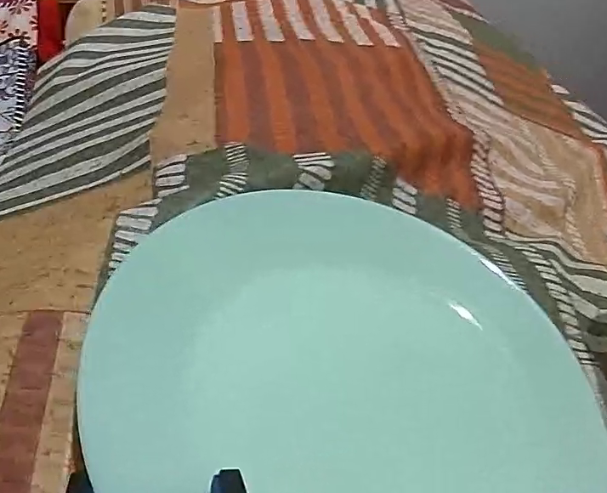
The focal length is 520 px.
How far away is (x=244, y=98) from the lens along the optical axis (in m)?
0.297

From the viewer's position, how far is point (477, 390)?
0.174 m

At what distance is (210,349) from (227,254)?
0.036 meters

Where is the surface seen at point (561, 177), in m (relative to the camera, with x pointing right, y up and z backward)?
(0.217, 0.066, -0.397)

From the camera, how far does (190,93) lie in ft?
0.992

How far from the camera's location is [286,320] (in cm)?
16.7

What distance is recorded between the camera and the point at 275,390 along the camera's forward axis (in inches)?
5.76

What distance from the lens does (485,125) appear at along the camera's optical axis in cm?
39.0

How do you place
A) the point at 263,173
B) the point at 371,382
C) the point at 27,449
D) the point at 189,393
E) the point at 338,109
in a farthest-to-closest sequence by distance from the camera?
the point at 338,109 > the point at 263,173 > the point at 371,382 > the point at 189,393 > the point at 27,449

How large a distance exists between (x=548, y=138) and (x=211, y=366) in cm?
42.1

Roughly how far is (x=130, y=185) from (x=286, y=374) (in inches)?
5.13

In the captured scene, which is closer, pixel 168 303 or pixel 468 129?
pixel 168 303

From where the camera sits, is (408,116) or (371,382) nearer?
(371,382)

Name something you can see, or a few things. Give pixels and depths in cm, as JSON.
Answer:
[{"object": "mint-green plate", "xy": [346, 394], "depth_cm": 15.4}, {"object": "patchwork bedspread", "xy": [329, 80], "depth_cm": 33.2}]

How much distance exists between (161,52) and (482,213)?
0.255 metres

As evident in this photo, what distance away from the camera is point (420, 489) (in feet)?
0.455

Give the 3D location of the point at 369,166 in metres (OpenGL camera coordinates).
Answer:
(0.034, 0.041, -0.261)

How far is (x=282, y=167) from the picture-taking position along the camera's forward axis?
0.239 m
